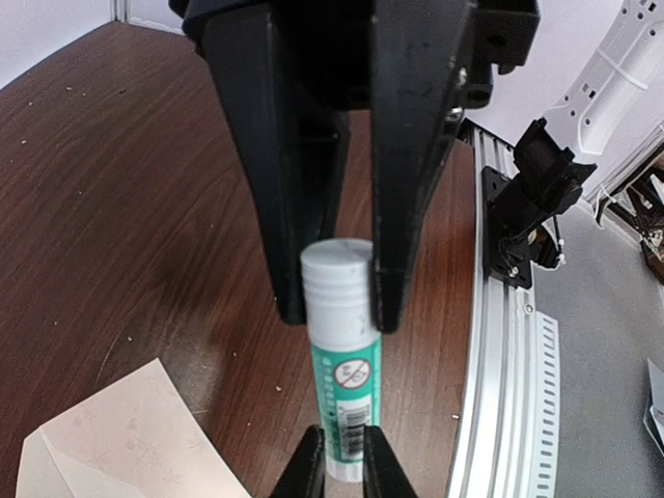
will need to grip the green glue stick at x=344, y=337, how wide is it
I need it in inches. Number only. 0.7
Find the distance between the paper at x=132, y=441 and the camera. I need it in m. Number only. 0.188
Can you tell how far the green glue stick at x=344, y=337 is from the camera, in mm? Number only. 80
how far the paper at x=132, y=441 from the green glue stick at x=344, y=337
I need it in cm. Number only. 20.9
